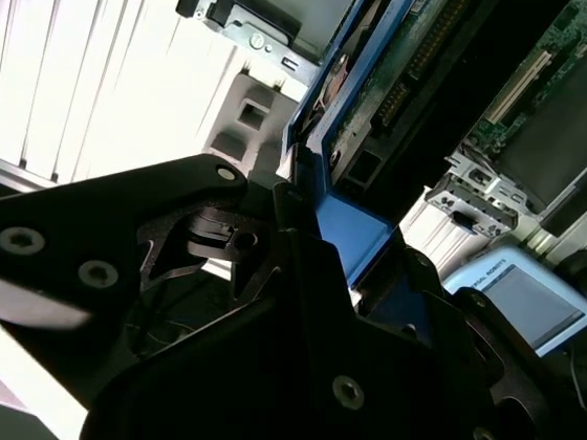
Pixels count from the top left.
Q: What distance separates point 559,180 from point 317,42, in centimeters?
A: Around 24.2 centimeters.
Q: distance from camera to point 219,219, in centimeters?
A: It's 10.6 centimeters away.
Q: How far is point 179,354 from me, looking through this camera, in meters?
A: The depth is 0.068 meters.
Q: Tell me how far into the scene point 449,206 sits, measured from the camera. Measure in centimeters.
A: 39.4 centimeters.
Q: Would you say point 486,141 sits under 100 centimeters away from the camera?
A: yes
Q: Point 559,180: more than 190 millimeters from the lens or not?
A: yes
